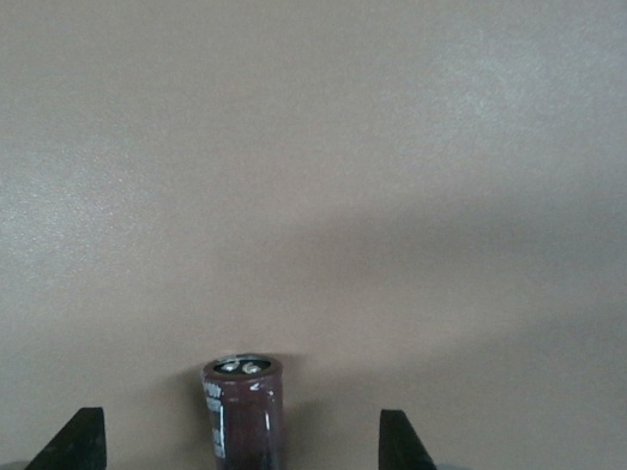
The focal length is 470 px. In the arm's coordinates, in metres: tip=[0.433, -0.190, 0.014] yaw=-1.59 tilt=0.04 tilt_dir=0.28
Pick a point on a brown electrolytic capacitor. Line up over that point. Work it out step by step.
Brown electrolytic capacitor: pixel (245, 441)
Spot straight below the gripper: (241, 434)
Error right in the picture ≈ 0.001 m
Error up in the picture ≈ 0.000 m
Picture right, in the arm's axes = (cos(yaw), sin(yaw)) = (cos(-1.59), sin(-1.59)) = (-0.019, -1.000)
Picture up, in the arm's axes = (-sin(yaw), cos(yaw)) = (1.000, -0.019)
Move = error right × picture right + error up × picture up = 0.001 × (-0.019, -1.000) + 0.000 × (1.000, -0.019) = (0.000, -0.001) m
Goal = tip + move = (0.433, -0.190) + (0.000, -0.001) = (0.433, -0.191) m
Distance to move = √(0.000² + (-0.001)²) = 0.001 m
Lined up to begin with (within 0.02 m)? 0.001 < 0.02, so yes
